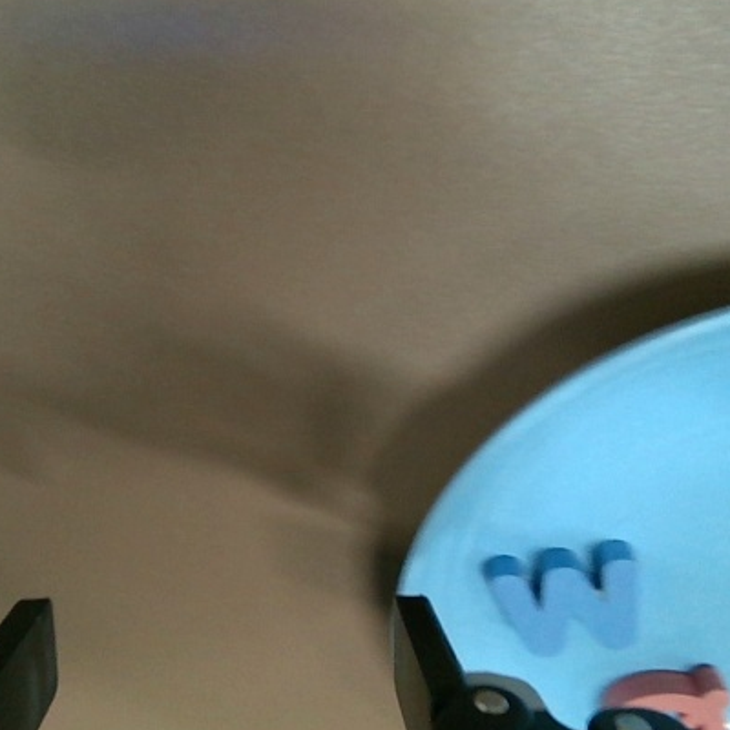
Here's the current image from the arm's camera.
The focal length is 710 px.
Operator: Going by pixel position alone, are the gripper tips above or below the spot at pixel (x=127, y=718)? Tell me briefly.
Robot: In the picture, the gripper tips are above the spot at pixel (x=127, y=718).
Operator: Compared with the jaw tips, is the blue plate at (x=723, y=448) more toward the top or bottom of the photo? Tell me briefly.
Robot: The blue plate at (x=723, y=448) is nearer the top of the photo than the jaw tips.
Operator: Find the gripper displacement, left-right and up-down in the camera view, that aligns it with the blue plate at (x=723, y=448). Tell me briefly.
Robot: Move the gripper 12.2 cm to the right and 3.7 cm up.
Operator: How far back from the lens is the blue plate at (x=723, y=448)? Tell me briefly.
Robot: The camera is 17.2 cm from the blue plate at (x=723, y=448).
